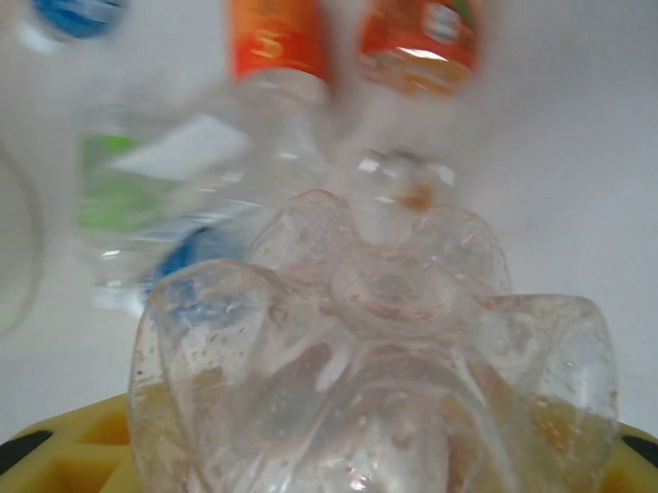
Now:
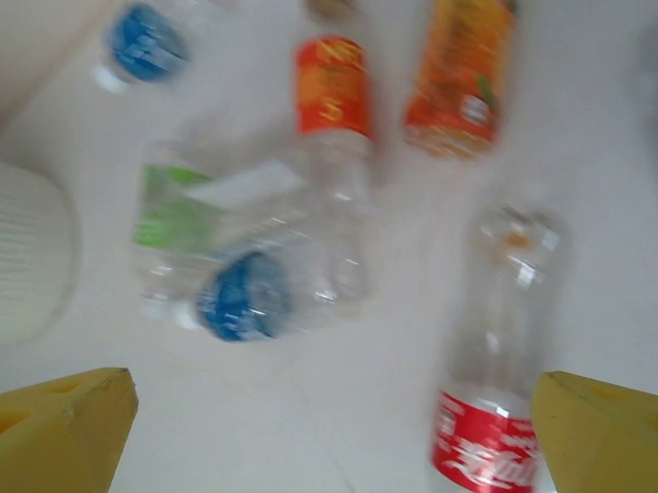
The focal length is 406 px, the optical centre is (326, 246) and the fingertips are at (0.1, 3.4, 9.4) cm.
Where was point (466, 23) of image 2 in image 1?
out of view
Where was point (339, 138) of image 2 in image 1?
[281, 80]
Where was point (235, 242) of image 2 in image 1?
[180, 218]
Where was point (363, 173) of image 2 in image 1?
[314, 122]
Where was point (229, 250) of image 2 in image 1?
[176, 227]
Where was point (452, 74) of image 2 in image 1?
out of view
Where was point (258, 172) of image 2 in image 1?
[187, 130]
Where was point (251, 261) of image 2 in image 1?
[196, 239]
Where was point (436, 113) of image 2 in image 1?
[392, 32]
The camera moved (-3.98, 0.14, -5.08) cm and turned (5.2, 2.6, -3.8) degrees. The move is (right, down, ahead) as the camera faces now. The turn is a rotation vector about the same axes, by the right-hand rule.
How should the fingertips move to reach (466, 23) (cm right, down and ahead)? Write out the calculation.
Same point in image 1: out of view, so can't triangulate
Depth ≈ 25.1 cm
Right of the camera ≈ 8.7 cm
Down from the camera ≈ -14.0 cm
From the fingertips = (right, down, depth) − fingertips = (8.7, -14.0, 25.1) − (0.1, 3.4, 9.4) = (8.6, -17.4, 15.7) cm
Would the fingertips close on that exact spot? no
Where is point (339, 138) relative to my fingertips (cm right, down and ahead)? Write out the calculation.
Same point in image 1: (281, 80)
Lens distortion: small
Without the rotation = (281, 80) rotated by (-5.2, -2.6, 3.8) degrees = (274, 118)
Disparity in x = 274 − 339 = -65 px
Pixels from centre = 274 − 326 = -52 px
Depth = (focal length × move right − pixels from centre × move ahead) ÷ disparity = (406 × (-3.98) − (-52) × (-5.08)) ÷ (-65) = (-1615.88 − 264.16) ÷ (-65) = -1880.04 ÷ (-65) = 28.9 cm
Right of the camera = (x − centre x) × depth ÷ focal length = (339 − 326) × 28.9 ÷ 406 = 0.9 cm
Down from the camera = (y − centre y) × depth ÷ focal length = (138 − 246) × 28.9 ÷ 406 = -7.7 cm
From the fingertips = (right, down, depth) − fingertips = (0.9, -7.7, 28.9) − (0.1, 3.4, 9.4) = (0.8, -11.1, 19.5) cm
Would the fingertips close on that exact spot? no
